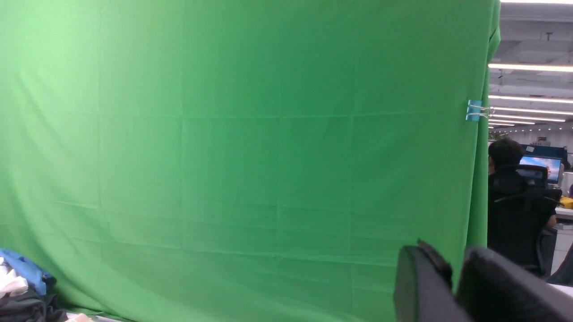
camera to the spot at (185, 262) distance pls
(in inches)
30.2
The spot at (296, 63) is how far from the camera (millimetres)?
665
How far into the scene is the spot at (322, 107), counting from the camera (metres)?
0.662
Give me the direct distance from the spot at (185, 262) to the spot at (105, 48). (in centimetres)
42.8
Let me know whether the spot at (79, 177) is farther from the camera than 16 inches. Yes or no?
yes
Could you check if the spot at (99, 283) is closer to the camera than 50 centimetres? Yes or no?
no
